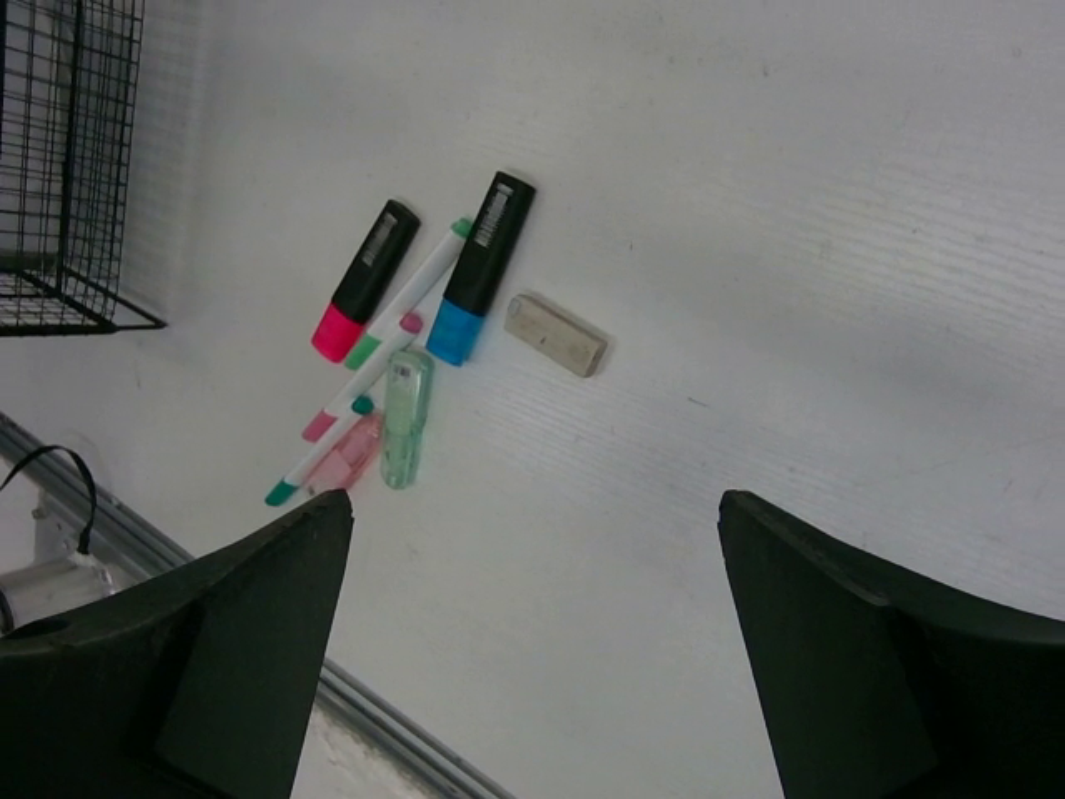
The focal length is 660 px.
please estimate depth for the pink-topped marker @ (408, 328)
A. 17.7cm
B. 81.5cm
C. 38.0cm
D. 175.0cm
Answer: C.
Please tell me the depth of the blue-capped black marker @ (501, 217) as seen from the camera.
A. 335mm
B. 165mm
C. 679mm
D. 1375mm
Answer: A.
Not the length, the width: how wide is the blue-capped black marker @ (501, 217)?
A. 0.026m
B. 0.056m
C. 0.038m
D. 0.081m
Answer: A.
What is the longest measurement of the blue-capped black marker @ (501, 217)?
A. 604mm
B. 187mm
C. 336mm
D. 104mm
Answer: D.
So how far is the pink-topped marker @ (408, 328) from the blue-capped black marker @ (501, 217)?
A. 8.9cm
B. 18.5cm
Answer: A.
